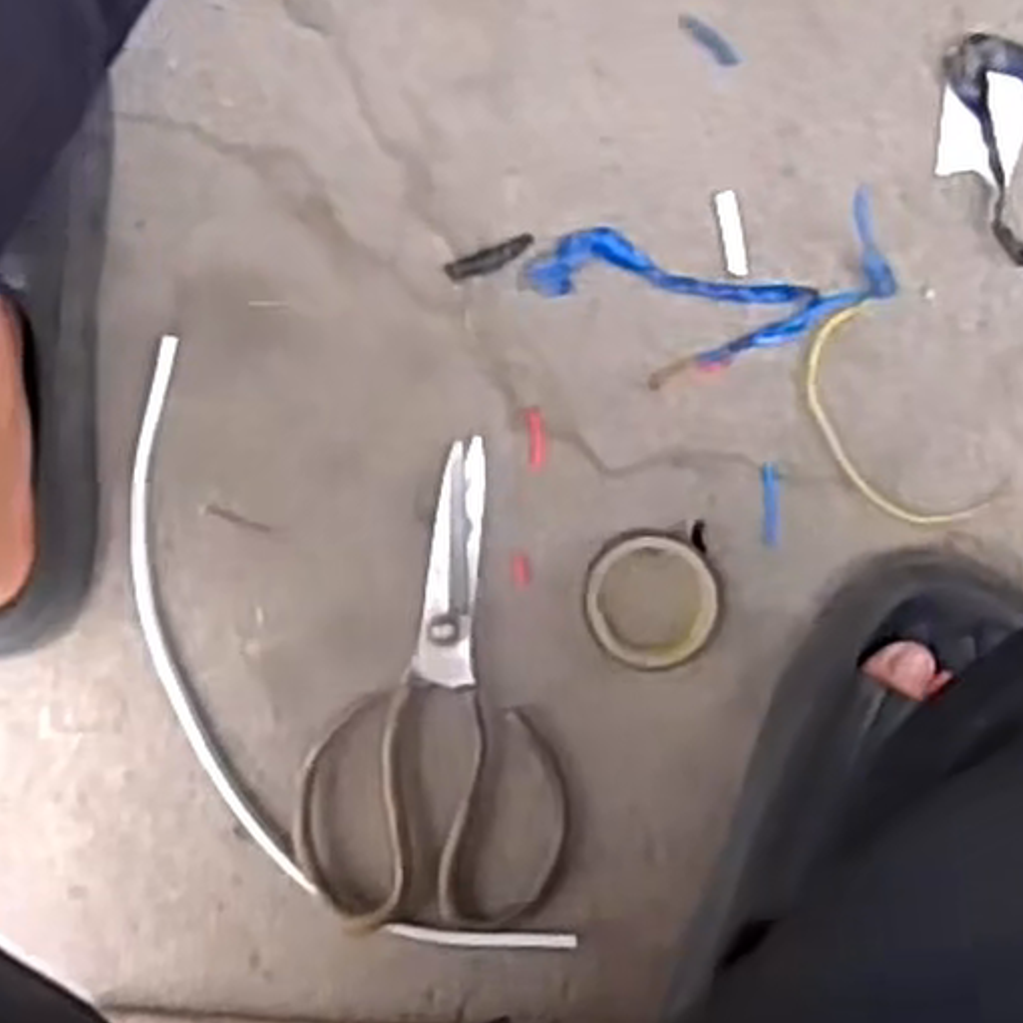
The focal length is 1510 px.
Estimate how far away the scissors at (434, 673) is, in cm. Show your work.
Edge pixels: (468, 436), (480, 949)
True size across the line of sight ≈ 22.1 cm
Apparent size = √((480 − 468)² + (949 − 436)²) = 513 px
Distance from the camera = focal length × true size ÷ apparent size = 1510 × 22.1 ÷ 513 = 65.1 cm
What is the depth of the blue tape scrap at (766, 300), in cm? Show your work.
Edge pixels: (530, 290), (884, 252)
True size across the line of sight ≈ 15.1 cm
Apparent size = √((884 − 530)² + (290 − 252)²) = 356 px
Distance from the camera = focal length × true size ÷ apparent size = 1510 × 15.1 ÷ 356 = 64.0 cm
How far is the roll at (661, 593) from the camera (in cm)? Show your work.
Edge pixels: (652, 529), (652, 673)
True size across the line of sight ≈ 6.2 cm
Apparent size = 673 − 529 = 144 px
Distance from the camera = focal length × true size ÷ apparent size = 1510 × 6.2 ÷ 144 = 65.0 cm
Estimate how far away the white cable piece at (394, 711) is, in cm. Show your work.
Edge pixels: (165, 335), (571, 952)
True size across the line of sight ≈ 31.8 cm
Apparent size = √((571 − 165)² + (952 − 335)²) = 739 px
Distance from the camera = focal length × true size ÷ apparent size = 1510 × 31.8 ÷ 739 = 65.0 cm
